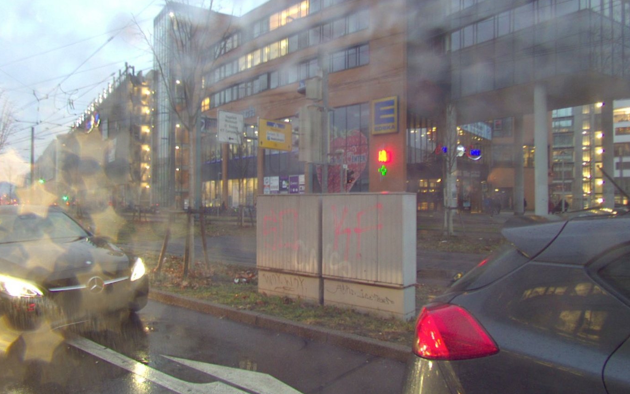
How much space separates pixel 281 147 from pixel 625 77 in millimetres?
24358

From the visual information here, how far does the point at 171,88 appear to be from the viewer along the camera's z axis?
7659 mm

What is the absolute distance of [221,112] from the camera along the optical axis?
2954cm

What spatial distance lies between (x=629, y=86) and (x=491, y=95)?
30.3 ft

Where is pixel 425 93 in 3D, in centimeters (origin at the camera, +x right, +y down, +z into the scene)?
(968, -889, 4148)

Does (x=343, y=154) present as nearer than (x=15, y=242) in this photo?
No

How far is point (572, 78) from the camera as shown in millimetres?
33338

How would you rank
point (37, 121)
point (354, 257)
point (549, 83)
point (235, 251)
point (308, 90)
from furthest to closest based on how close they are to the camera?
point (549, 83), point (37, 121), point (235, 251), point (308, 90), point (354, 257)

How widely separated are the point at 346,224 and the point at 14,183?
6114cm

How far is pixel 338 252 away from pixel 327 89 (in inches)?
170

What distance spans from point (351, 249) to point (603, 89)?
1510 inches

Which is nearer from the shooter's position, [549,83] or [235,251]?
[235,251]

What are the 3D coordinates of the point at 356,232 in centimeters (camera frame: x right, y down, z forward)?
(51, 43, 575)

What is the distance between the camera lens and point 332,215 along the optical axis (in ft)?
19.4

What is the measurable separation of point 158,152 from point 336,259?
6570 cm

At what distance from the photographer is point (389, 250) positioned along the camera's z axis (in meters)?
5.46

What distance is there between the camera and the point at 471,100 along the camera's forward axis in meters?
39.6

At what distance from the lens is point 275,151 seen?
110 ft

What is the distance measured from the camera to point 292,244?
6329mm

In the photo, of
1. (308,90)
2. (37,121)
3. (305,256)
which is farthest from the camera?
(37,121)

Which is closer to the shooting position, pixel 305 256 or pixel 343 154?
pixel 305 256

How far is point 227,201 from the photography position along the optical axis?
56.7 meters

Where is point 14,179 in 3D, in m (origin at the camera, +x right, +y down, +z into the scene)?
(-37.28, -2.13, 53.74)
